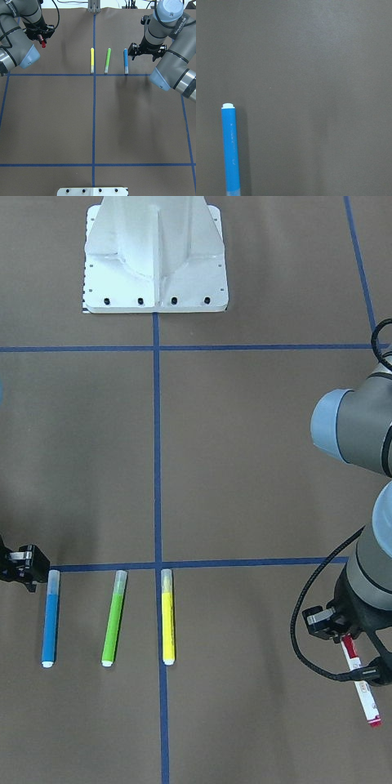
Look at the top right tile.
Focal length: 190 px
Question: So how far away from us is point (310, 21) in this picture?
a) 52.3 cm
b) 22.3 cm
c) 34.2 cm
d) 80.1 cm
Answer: b

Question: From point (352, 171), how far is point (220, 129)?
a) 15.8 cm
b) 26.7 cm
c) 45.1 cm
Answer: a

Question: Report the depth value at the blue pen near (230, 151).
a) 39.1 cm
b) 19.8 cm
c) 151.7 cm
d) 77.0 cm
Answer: b

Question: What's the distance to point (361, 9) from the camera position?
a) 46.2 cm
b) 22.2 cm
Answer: b

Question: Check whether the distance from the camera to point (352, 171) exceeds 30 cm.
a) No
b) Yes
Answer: a

